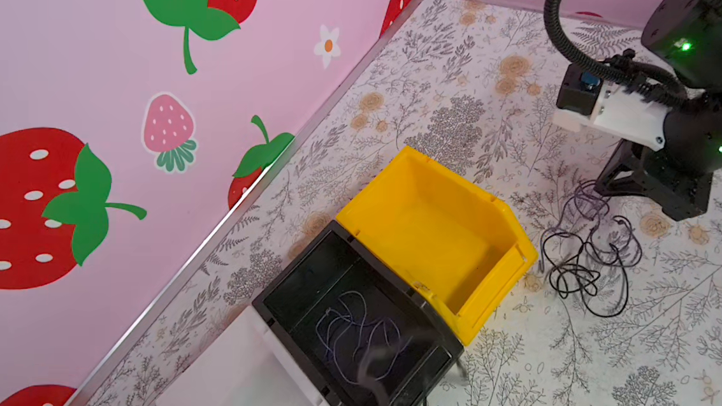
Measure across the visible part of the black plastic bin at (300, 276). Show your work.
Actual size ≈ 18.1 cm
Edges: (289, 266), (423, 398)
Apparent size = √((423 − 289)² + (398 − 266)²) = 188 px
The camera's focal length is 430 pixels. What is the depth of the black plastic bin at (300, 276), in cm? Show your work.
Depth = focal length × actual size / apparent size = 430 × 18.1 / 188 = 41.4 cm
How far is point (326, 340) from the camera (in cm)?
47.4
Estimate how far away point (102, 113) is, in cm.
46.0
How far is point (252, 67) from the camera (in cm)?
58.5
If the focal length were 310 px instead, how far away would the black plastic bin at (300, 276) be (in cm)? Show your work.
Depth = focal length × actual size / apparent size = 310 × 18.1 / 188 = 29.8 cm
